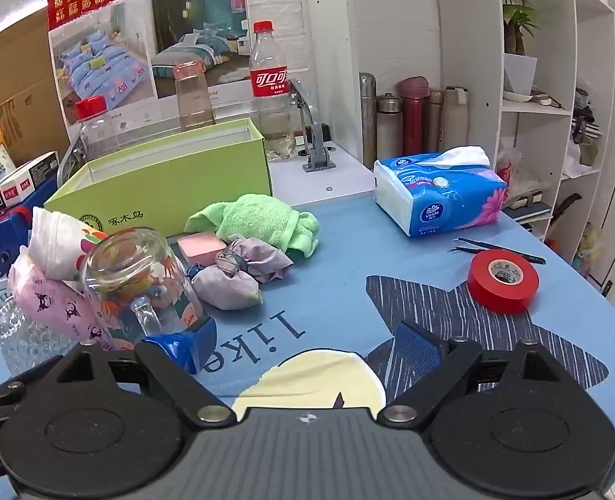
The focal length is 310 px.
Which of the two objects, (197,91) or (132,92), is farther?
(132,92)

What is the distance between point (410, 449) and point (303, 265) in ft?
0.86

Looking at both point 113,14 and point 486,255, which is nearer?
point 486,255

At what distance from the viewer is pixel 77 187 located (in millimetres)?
354

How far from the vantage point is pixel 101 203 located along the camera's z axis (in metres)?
0.30

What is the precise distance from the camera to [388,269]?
0.29 meters

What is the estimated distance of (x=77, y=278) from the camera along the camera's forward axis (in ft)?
0.62

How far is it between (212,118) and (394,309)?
0.40 metres

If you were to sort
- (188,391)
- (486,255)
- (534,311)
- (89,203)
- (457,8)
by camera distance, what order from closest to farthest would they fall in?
1. (188,391)
2. (534,311)
3. (486,255)
4. (89,203)
5. (457,8)

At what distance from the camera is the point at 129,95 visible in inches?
18.92

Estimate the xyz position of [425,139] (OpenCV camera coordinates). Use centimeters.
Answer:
(27.4, -25.6, 67.1)

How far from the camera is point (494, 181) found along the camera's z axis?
0.995 ft

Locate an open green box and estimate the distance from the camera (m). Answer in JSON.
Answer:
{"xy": [163, 187], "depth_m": 0.320}

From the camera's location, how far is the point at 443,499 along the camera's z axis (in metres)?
0.03

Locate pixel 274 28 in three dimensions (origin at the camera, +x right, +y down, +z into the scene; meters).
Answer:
(-0.064, -0.431, 0.508)

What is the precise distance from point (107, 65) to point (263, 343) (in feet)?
1.88

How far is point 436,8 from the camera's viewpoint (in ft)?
1.75

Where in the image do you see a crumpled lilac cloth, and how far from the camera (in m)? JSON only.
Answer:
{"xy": [236, 280], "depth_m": 0.249}

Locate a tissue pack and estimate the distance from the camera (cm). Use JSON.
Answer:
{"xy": [440, 195], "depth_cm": 29.1}

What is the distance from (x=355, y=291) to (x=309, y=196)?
16.8 cm
